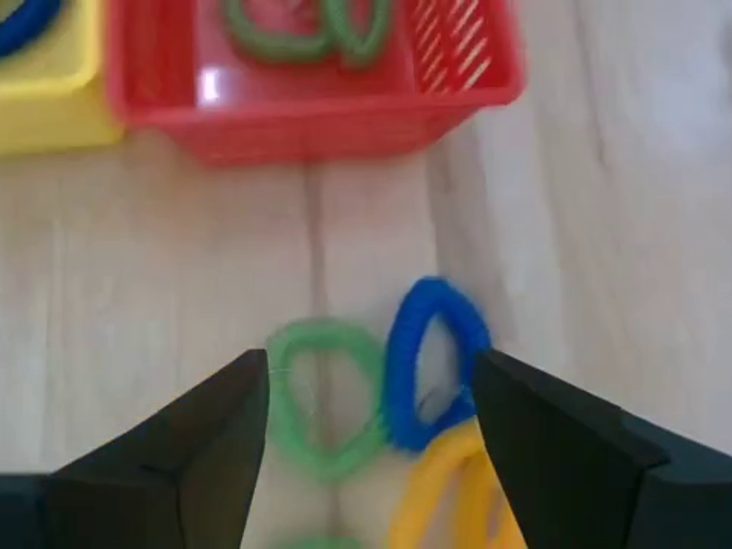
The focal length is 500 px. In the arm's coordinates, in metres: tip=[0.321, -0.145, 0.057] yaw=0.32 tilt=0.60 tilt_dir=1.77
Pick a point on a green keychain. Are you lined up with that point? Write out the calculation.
Green keychain: at (324, 400)
Going straight down, the gripper lands at: (333, 380)
Gap right in the picture ≈ -0.003 m
Gap up in the picture ≈ -0.006 m
Picture right, in the arm's axes = (cos(yaw), sin(yaw)) = (cos(0.32), sin(0.32)) = (0.949, 0.315)
Picture up, in the arm's axes = (-sin(yaw), cos(yaw)) = (-0.315, 0.949)
Move = gap right * picture right + gap up * picture up = -0.003 * (0.949, 0.315) + (-0.006) * (-0.315, 0.949) = (-0.001, -0.007) m
New position = tip + move = (0.321, -0.145) + (-0.001, -0.007) = (0.320, -0.152) m
Length of the move = sqrt((-0.001)^2 + (-0.007)^2) = 0.007 m
Lined up (within 0.02 m)? 0.007 < 0.02, so yes
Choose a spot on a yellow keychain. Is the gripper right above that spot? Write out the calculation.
Yellow keychain: at (465, 497)
Going straight down, the gripper lands at: (333, 380)
Gap right in the picture ≈ 0.042 m
Gap up in the picture ≈ -0.038 m
Picture right, in the arm's axes = (cos(yaw), sin(yaw)) = (cos(0.32), sin(0.32)) = (0.949, 0.315)
Picture up, in the arm's axes = (-sin(yaw), cos(yaw)) = (-0.315, 0.949)
Move = gap right * picture right + gap up * picture up = 0.042 * (0.949, 0.315) + (-0.038) * (-0.315, 0.949) = (0.052, -0.023) m
New position = tip + move = (0.321, -0.145) + (0.052, -0.023) = (0.373, -0.168) m
Length of the move = sqrt(0.052^2 + (-0.023)^2) = 0.057 m
Lined up (within 0.02 m)? 0.057 >= 0.02, so no
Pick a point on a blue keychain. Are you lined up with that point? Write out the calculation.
Blue keychain: at (427, 359)
Going straight down, the gripper lands at: (333, 380)
Gap right in the picture ≈ 0.035 m
Gap up in the picture ≈ 0.008 m
Picture right, in the arm's axes = (cos(yaw), sin(yaw)) = (cos(0.32), sin(0.32)) = (0.949, 0.315)
Picture up, in the arm's axes = (-sin(yaw), cos(yaw)) = (-0.315, 0.949)
Move = gap right * picture right + gap up * picture up = 0.035 * (0.949, 0.315) + 0.008 * (-0.315, 0.949) = (0.031, 0.019) m
New position = tip + move = (0.321, -0.145) + (0.031, 0.019) = (0.352, -0.126) m
Length of the move = sqrt(0.031^2 + 0.019^2) = 0.036 m
Lined up (within 0.02 m)? 0.036 >= 0.02, so no
